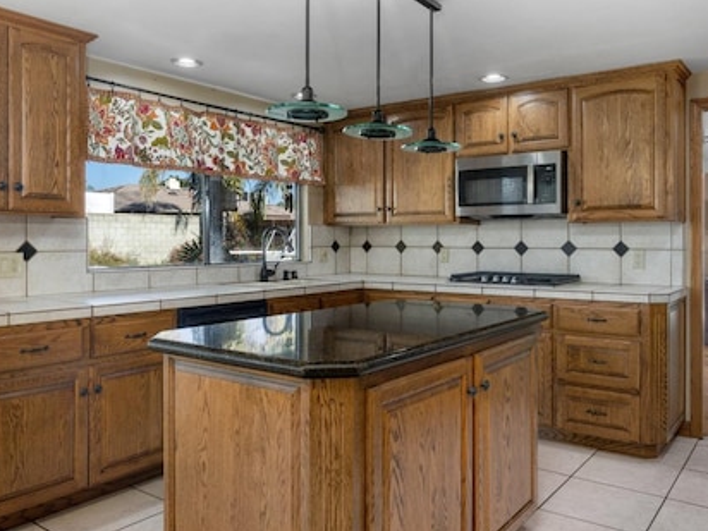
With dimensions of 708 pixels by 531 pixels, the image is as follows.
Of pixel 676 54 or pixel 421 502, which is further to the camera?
pixel 676 54

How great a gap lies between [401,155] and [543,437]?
2.21 metres

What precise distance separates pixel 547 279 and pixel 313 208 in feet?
6.45

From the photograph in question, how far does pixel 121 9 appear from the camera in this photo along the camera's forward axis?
9.11ft

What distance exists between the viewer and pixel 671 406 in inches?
131

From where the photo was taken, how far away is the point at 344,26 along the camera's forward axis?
292cm

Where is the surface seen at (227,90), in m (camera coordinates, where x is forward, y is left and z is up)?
(4.19, 0.86, 1.20)

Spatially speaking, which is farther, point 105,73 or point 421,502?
point 105,73

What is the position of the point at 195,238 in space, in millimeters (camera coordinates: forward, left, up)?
(4114, 1044, 186)

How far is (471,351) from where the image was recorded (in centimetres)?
200

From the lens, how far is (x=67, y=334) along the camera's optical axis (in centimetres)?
280

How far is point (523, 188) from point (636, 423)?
157 cm

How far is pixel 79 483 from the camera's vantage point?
2.86 metres

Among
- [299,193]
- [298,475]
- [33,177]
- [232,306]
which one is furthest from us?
[299,193]

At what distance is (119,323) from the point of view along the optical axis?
2.97m

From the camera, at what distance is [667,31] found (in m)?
2.82

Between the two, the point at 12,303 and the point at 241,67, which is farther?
the point at 241,67

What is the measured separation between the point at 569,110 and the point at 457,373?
2.40m

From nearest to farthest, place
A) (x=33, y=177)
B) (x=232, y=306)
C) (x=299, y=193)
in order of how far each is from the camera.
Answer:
(x=33, y=177) < (x=232, y=306) < (x=299, y=193)

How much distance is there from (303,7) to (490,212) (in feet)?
6.34

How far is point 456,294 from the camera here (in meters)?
3.90

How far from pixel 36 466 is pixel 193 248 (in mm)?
1705

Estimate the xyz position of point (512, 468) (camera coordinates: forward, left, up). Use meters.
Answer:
(2.27, -0.60, -0.77)
